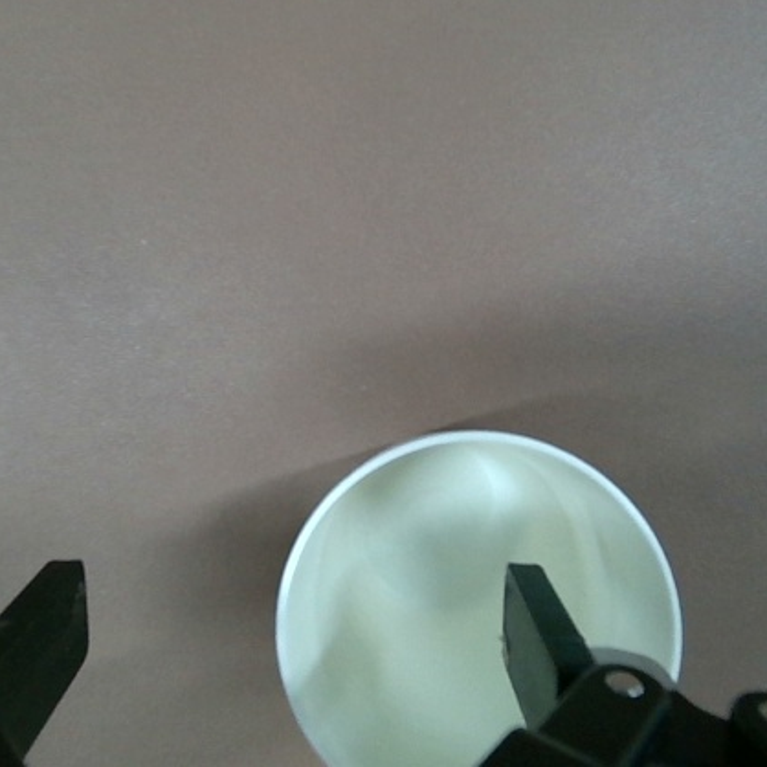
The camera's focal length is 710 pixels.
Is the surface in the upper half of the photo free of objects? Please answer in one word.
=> Yes
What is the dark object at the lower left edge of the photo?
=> It is a finger of the gripper.
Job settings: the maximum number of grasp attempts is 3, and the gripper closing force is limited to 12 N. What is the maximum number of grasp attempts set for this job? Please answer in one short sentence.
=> The maximum number of grasp attempts is 3.
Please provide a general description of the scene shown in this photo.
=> A round, pale container with a white rim is seen from above on a plain greyish-brown surface. Dark gripper fingers enter from the lower left and lower right, and the right one overlaps the container. Soft shadows fall on the surface around the container.
Fingertips to the cup at column 479, row 591, what's the distance (cm)?
=> Estimated at 7.1 cm.
